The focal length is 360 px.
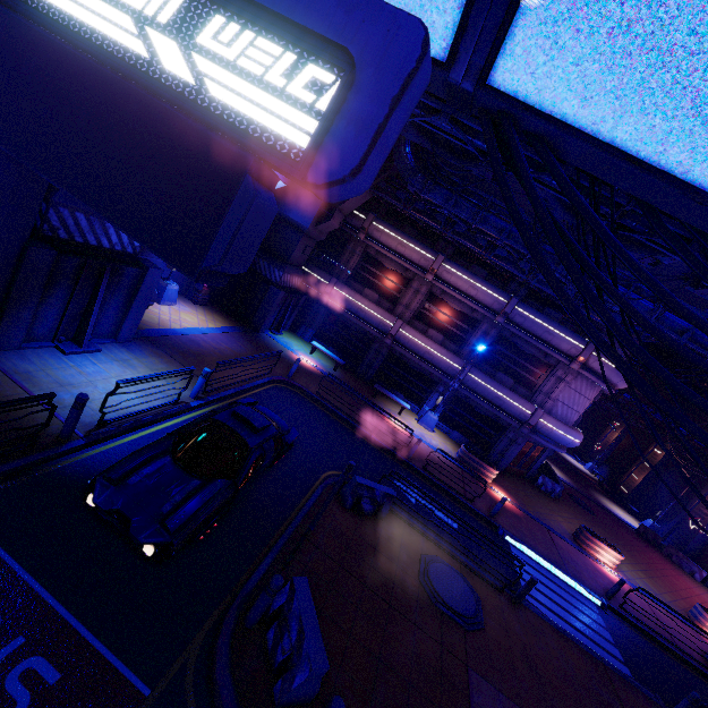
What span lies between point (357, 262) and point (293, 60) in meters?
22.8

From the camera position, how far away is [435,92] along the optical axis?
430 centimetres

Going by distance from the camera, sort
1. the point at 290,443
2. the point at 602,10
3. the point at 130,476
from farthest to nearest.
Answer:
the point at 290,443
the point at 130,476
the point at 602,10

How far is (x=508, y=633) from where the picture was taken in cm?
985

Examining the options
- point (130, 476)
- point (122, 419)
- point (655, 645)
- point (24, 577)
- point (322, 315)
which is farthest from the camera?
point (322, 315)

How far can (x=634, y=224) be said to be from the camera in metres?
6.92

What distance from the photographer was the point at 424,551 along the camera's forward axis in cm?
1106

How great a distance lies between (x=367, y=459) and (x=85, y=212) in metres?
12.2

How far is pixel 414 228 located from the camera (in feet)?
76.1

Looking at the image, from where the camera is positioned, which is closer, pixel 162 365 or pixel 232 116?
pixel 232 116

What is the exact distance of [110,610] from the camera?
18.2ft

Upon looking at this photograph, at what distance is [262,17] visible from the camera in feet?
6.15

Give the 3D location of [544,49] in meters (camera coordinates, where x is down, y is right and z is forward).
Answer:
(-2.85, 1.78, 3.40)

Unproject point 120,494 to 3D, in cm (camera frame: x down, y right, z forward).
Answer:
(243, -404, 625)

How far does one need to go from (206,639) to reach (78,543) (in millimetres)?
2698

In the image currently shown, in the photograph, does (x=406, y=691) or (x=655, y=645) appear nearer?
(x=406, y=691)

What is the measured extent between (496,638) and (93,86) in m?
12.7

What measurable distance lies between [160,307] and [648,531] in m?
37.7

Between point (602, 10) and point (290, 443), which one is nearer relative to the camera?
point (602, 10)

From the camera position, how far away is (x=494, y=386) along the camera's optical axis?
21821mm

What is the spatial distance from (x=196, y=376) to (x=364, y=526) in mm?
7516

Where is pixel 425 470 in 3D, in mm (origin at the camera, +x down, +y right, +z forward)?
(5317, 3257, 16584)

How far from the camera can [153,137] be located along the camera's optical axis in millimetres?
2043
